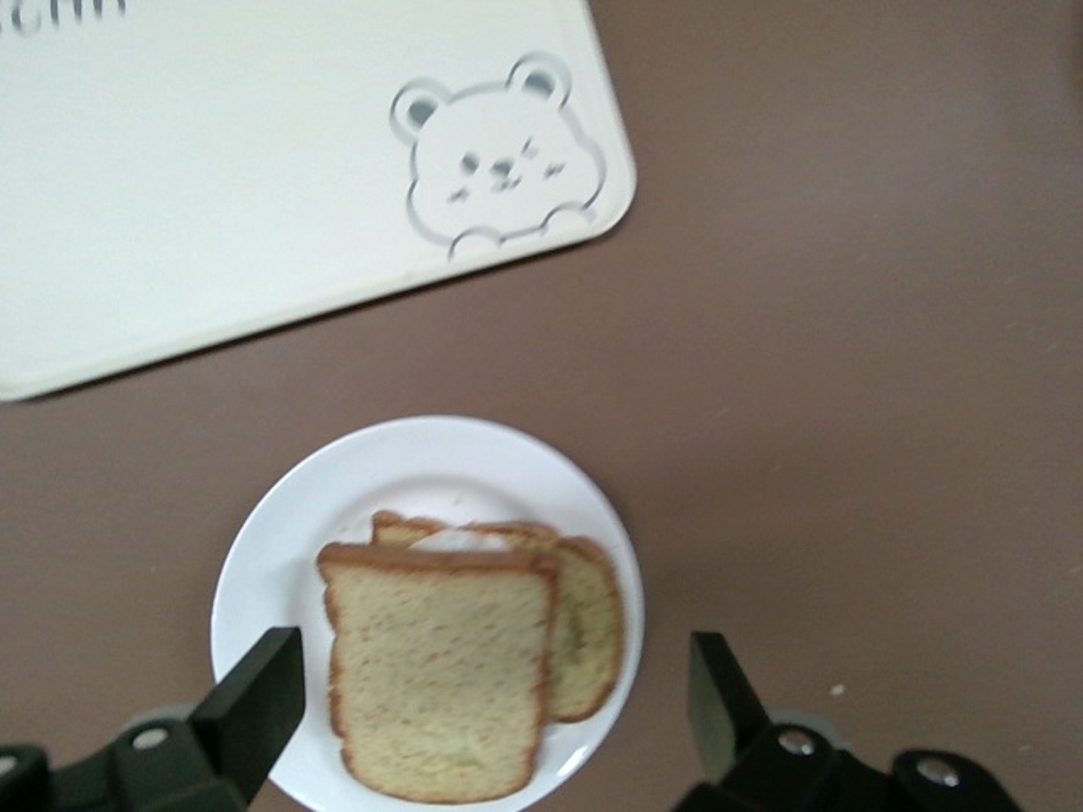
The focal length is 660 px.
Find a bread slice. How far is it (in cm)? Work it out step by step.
Pixel: (442, 633)
Edge pixels: (330, 670), (544, 680)
Size in the image = sqrt((544 - 330)**2 + (680 - 670)**2) = 214 px
Actual size ~ 10.5 cm
Distance from the camera = focal length * actual size / size in the image = 660 * 10.5 / 214 = 32.4 cm
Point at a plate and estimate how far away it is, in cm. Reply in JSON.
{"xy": [452, 469], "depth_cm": 36.0}
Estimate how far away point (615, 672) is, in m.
0.35
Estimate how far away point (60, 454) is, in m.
0.35
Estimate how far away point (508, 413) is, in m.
0.38
